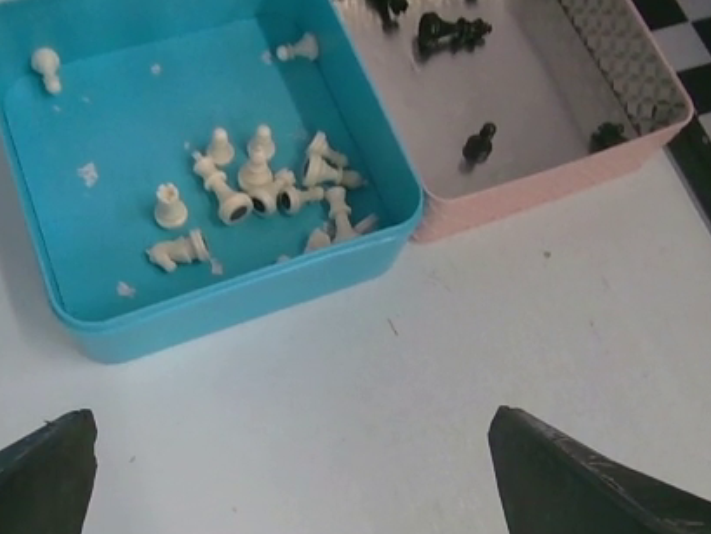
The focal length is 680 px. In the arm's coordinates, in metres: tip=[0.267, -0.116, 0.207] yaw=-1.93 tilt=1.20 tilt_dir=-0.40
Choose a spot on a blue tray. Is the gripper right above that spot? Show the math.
Blue tray: at (162, 47)
Going straight down, the gripper lands at: (260, 497)
Gap right in the picture ≈ -0.061 m
Gap up in the picture ≈ 0.260 m
Picture right, in the arm's axes = (cos(yaw), sin(yaw)) = (cos(-1.93), sin(-1.93)) = (-0.352, -0.936)
Picture up, in the arm's axes = (-sin(yaw), cos(yaw)) = (0.936, -0.352)
Move = gap right · picture right + gap up · picture up = -0.061 · (-0.352, -0.936) + 0.260 · (0.936, -0.352) = (0.265, -0.034) m
New position = tip + move = (0.267, -0.116) + (0.265, -0.034) = (0.532, -0.150) m
Length of the move = √(0.265² + (-0.034)²) = 0.267 m
Lined up (within 0.02 m)? 0.267 ≥ 0.02, so no
